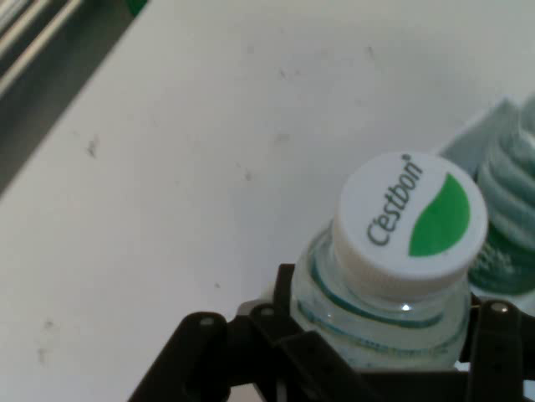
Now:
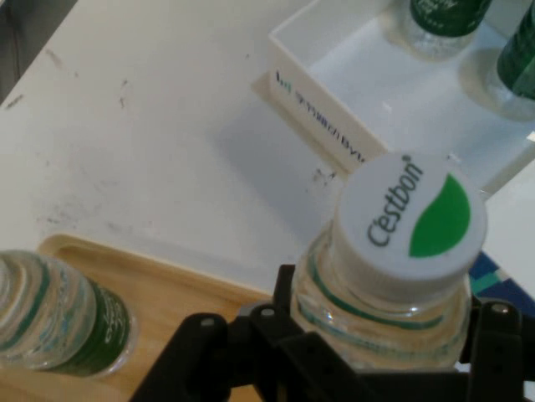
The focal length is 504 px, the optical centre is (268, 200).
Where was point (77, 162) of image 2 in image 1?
out of view
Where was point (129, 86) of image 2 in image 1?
[49, 330]
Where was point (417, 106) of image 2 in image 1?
hidden
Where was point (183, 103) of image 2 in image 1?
[120, 360]
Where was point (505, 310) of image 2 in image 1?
on the gripper
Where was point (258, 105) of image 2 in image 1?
hidden
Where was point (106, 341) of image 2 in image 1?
out of view
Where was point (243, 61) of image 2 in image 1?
[209, 294]
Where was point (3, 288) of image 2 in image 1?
out of view
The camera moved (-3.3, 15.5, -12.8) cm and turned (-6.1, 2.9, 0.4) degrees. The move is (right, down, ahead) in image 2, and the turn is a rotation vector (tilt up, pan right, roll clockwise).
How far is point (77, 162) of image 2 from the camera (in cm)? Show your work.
In image 1: out of view, so can't triangulate
Depth ≈ 44.1 cm
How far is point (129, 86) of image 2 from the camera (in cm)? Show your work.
In image 1: (49, 330)
Lens distortion: small
Corrected for the turn = (49, 330) rotated by (6.1, -2.9, -0.4) degrees = (24, 278)
Parallax in y = 278 − 86 = 192 px
Pixels from centre = 278 − 200 = 78 px
Depth = (focal length × move down − pixels from centre × move ahead) / parallax = (504 × 15.5 − 78 × (-12.8)) / 192 = (7812 − (-998.4)) / 192 = 8810.4 / 192 = 45.9 cm
